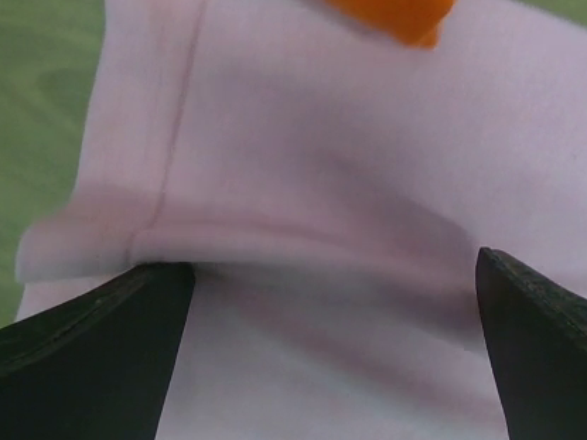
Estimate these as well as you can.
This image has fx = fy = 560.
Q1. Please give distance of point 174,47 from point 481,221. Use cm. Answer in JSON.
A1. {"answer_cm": 9.5}

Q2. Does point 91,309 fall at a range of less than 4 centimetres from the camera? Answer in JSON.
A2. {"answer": false}

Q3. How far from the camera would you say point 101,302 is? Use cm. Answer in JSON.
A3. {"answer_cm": 10.9}

